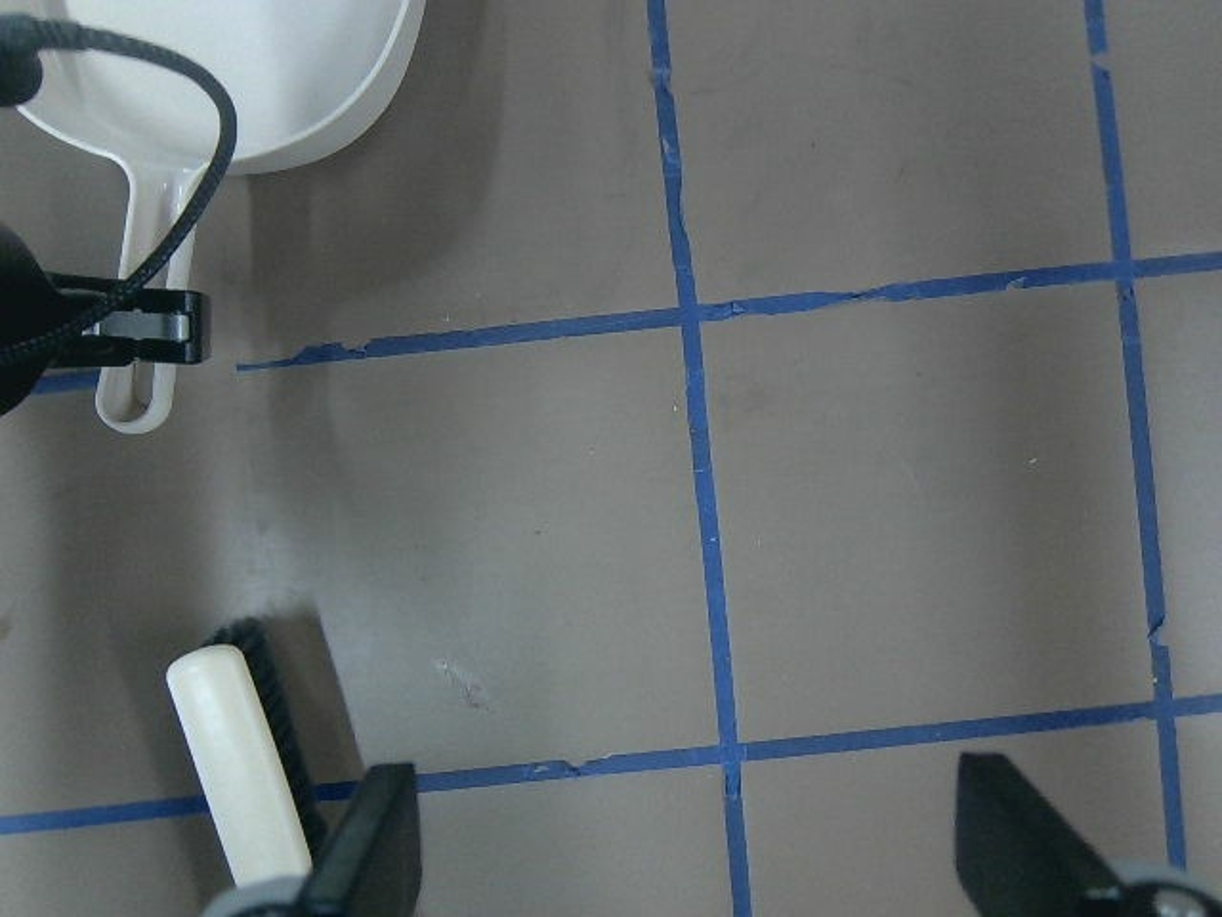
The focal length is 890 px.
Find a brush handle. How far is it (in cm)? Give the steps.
Location: (210, 682)
Opposite edges: (199, 649), (275, 876)
Size in pixels = √((275 − 199)² + (876 − 649)²) = 239 px
Real size ≈ 11.8 cm
Depth = focal length × real size / size in pixels = 890 × 11.8 / 239 = 43.9 cm
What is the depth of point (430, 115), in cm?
48.5
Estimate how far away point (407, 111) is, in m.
0.485
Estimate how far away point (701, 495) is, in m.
0.486
